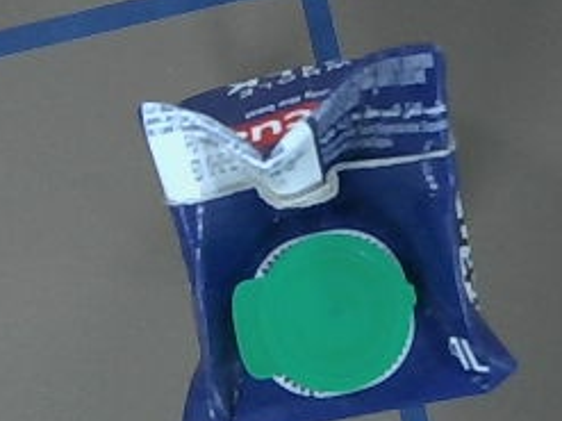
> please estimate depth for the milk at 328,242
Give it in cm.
20.5 cm
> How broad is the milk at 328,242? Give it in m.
0.055 m
